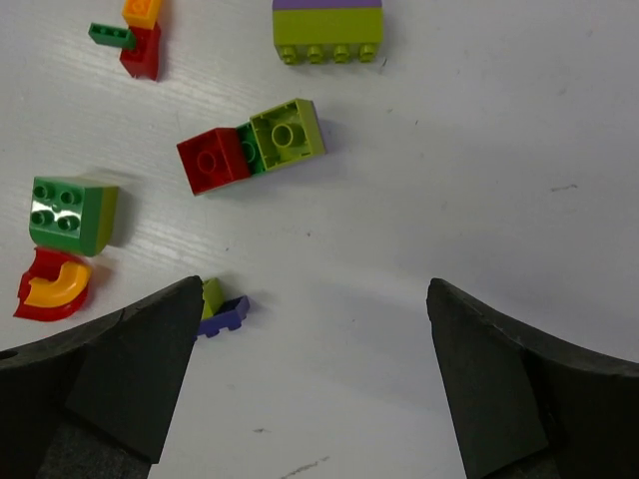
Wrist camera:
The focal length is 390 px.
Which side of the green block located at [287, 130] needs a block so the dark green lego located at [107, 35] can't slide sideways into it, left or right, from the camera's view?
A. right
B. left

B.

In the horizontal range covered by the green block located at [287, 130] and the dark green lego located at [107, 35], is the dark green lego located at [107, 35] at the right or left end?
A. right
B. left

B.

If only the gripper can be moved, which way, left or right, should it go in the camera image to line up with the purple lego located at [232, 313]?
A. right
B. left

B.

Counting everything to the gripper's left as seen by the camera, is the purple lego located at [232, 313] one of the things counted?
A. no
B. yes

B.

